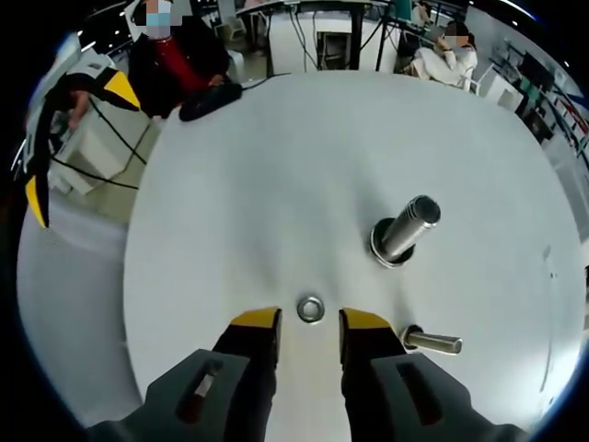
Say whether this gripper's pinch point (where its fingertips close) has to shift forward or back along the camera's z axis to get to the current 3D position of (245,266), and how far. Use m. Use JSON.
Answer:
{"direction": "forward", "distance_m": 0.020}

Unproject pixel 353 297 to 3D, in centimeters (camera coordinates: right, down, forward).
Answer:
(3.7, 5.2, 13.1)

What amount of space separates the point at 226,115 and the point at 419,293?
30.9 centimetres

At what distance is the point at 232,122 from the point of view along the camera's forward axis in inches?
8.81

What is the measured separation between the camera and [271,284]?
0.139 meters

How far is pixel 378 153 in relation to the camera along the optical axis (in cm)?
18.6

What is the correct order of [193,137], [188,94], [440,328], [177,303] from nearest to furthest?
[440,328] → [177,303] → [193,137] → [188,94]

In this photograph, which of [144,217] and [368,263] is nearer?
[368,263]

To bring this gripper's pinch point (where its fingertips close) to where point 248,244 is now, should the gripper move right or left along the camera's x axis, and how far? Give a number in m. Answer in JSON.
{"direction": "left", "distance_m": 0.047}

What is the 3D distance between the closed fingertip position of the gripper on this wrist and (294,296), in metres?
0.016

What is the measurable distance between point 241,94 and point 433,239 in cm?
32.3

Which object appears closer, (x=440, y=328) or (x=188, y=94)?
(x=440, y=328)

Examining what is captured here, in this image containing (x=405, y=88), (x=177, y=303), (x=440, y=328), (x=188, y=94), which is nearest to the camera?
(x=440, y=328)

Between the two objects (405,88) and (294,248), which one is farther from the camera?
(405,88)

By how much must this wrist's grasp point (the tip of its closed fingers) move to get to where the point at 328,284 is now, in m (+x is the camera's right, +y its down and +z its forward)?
(0.015, -0.019, 0.011)

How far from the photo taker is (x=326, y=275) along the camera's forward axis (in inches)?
5.48

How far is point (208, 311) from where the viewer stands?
13.1cm

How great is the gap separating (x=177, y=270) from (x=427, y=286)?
0.700 ft

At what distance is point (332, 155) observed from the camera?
186 millimetres

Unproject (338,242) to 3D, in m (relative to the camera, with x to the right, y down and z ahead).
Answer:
(0.028, 0.013, 0.149)

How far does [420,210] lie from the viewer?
8.3cm

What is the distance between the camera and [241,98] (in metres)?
0.251

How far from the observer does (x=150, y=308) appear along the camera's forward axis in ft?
0.430

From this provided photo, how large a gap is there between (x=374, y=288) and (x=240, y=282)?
0.101 meters

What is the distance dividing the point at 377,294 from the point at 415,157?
153 mm

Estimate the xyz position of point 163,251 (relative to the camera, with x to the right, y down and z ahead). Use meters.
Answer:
(-0.134, 0.026, 0.154)

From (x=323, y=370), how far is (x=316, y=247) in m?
0.094
